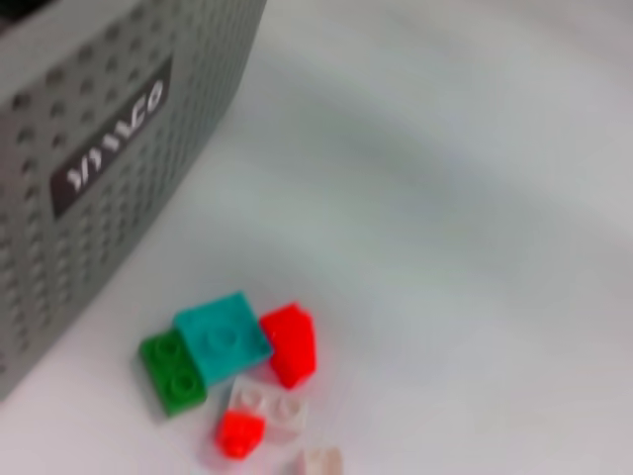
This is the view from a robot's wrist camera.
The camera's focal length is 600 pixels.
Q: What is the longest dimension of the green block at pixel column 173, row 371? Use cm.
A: Around 3.2 cm long.
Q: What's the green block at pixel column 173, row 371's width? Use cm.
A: My estimate is 1.7 cm.
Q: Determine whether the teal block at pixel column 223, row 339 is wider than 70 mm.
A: no
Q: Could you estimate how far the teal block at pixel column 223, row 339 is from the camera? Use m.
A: 0.243 m.
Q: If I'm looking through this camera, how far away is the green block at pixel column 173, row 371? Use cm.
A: That's 23.0 cm.
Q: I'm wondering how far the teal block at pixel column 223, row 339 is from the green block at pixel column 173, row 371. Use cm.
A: My estimate is 2.4 cm.
